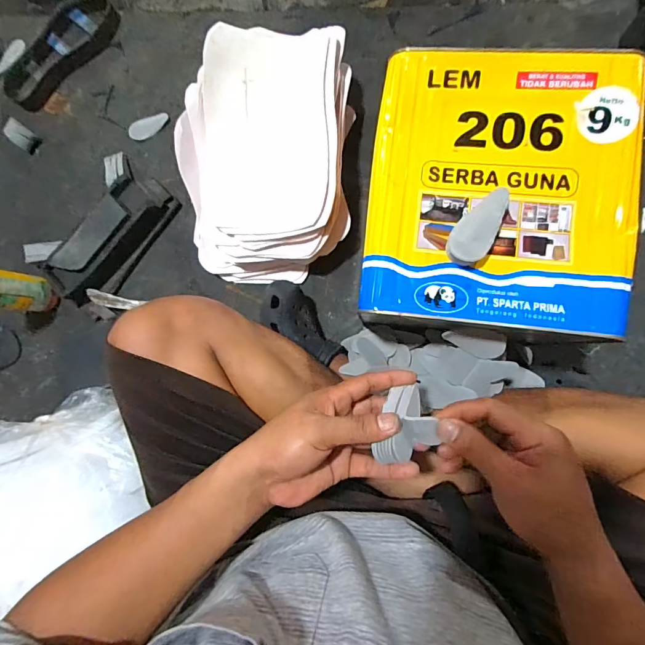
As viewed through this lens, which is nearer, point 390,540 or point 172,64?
point 390,540

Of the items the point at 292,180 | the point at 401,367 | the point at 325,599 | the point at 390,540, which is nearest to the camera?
the point at 325,599

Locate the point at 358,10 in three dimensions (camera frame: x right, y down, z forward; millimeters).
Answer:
(59, -508, 625)

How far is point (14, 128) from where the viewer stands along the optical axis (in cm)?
67.7

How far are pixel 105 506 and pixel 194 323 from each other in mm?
272

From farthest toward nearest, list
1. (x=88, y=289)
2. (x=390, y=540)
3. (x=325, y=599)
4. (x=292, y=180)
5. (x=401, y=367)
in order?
(x=88, y=289) > (x=292, y=180) > (x=401, y=367) > (x=390, y=540) > (x=325, y=599)

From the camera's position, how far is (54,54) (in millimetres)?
686

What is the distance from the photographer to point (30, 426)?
0.546 meters

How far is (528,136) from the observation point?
1.163 feet

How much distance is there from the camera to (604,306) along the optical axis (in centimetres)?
32.9

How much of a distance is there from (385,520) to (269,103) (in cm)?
54.3

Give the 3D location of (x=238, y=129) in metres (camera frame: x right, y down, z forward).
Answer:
(-0.118, -0.272, 0.540)

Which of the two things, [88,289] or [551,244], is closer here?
[551,244]

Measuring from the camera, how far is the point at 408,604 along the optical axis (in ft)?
0.917

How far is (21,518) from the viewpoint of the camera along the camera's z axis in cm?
45.3

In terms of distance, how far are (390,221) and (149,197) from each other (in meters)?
0.432

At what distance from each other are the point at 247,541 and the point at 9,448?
13.75 inches

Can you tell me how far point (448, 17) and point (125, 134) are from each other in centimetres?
56.2

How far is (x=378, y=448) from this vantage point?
31.2cm

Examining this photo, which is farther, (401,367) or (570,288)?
(401,367)

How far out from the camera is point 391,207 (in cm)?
36.3

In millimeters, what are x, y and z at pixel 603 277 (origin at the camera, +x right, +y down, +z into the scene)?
(248, -39, 338)

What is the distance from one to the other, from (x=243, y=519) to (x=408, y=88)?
1.362ft
